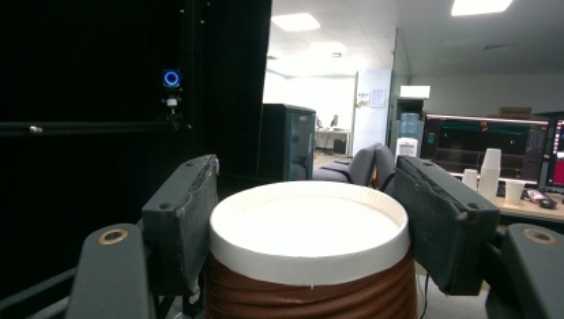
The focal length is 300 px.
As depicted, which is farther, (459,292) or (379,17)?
(379,17)

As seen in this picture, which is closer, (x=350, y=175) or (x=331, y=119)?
(x=350, y=175)

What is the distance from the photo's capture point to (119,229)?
0.068 meters

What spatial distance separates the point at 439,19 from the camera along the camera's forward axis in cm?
390.9

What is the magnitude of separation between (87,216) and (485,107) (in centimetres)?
639.2

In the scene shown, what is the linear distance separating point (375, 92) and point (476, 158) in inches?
125.36

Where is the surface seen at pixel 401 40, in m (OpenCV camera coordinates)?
(1.845, -1.846, 4.565)

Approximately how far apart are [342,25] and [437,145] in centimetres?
312.1

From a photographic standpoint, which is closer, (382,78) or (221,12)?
(221,12)

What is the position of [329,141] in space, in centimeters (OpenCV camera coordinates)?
(78.0, -30.5, 493.0)

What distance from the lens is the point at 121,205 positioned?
1.205m

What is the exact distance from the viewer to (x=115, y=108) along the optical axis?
1.125 meters

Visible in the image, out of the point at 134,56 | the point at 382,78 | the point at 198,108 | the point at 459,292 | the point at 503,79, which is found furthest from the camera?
the point at 503,79

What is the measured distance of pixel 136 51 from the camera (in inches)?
47.01

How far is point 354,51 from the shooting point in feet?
15.986

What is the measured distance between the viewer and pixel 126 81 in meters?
1.161

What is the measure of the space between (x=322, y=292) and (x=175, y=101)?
135.8cm

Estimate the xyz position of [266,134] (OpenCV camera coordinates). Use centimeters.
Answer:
(-8.1, -13.0, 153.4)

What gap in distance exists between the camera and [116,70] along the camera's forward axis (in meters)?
1.123

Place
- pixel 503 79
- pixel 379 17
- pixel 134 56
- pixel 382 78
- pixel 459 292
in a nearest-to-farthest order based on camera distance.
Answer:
pixel 459 292 → pixel 134 56 → pixel 379 17 → pixel 382 78 → pixel 503 79

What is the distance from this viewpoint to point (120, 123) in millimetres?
1101

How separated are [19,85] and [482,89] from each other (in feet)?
21.404

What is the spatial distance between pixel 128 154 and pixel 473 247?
1.311 m
